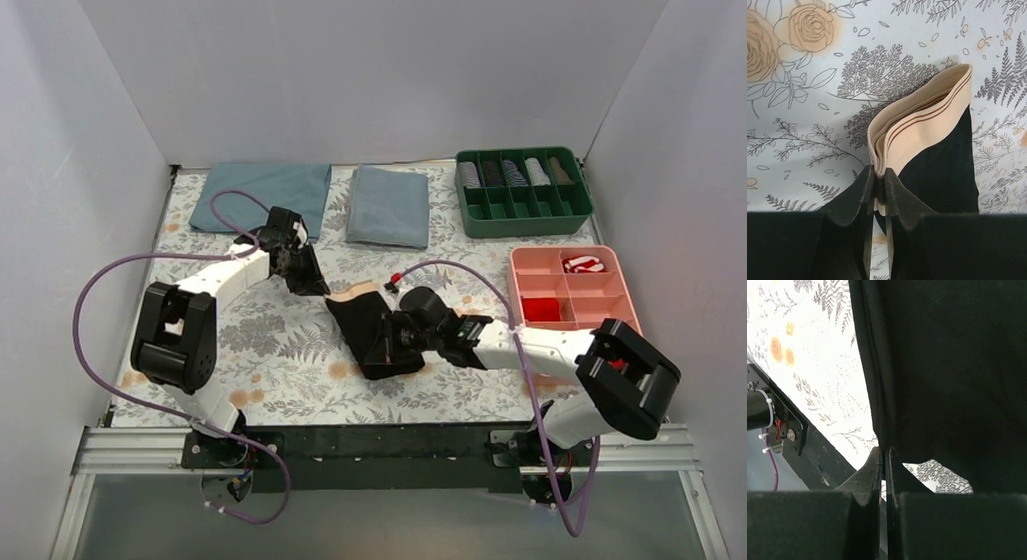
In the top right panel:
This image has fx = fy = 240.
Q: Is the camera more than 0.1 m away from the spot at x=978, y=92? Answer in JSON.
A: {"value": true}
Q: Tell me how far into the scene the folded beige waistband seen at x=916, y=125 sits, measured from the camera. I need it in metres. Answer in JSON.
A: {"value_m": 0.177}
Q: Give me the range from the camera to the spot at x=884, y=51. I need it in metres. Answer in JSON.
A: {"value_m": 0.167}
